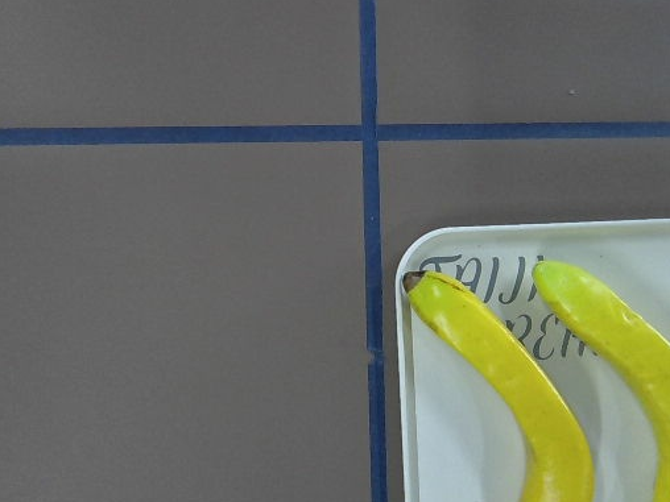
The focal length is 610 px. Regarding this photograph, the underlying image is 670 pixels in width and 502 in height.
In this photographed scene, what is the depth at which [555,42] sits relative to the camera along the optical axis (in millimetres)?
386

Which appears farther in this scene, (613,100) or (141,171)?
(613,100)

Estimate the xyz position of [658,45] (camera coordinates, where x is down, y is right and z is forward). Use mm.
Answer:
(-130, 205, 393)

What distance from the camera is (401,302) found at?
0.370 m

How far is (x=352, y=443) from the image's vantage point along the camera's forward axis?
0.374 meters

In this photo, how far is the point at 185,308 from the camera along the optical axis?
1.189ft

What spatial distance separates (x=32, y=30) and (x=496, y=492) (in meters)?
0.392

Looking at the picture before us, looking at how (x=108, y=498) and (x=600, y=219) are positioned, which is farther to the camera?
(x=600, y=219)

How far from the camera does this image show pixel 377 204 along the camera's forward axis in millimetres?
375

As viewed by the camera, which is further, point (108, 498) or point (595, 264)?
point (595, 264)

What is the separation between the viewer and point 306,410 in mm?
371

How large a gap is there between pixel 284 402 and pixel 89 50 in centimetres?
23.8

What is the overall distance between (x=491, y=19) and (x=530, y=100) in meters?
0.056

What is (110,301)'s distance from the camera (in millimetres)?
357

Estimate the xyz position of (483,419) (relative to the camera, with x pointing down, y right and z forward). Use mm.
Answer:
(104, 91, 382)

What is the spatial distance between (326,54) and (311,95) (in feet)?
0.086

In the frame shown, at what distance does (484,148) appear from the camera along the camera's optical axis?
382 mm

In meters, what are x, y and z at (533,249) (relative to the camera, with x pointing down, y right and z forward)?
(-0.001, 0.123, 0.384)

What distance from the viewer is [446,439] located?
0.378 m

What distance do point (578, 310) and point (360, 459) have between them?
0.157 m

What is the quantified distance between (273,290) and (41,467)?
170 mm
